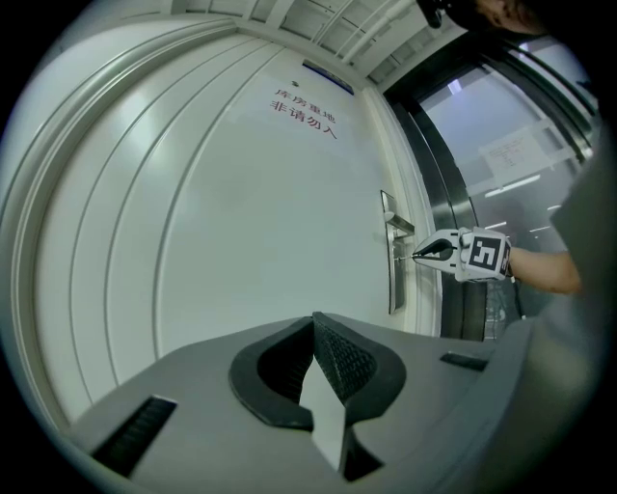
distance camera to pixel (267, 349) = 6.2 cm
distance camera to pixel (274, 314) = 18.5 cm
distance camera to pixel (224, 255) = 16.9 cm
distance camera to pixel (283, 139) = 25.0 cm
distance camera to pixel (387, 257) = 34.1 cm
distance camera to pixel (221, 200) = 17.7 cm
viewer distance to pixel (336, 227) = 27.2 cm
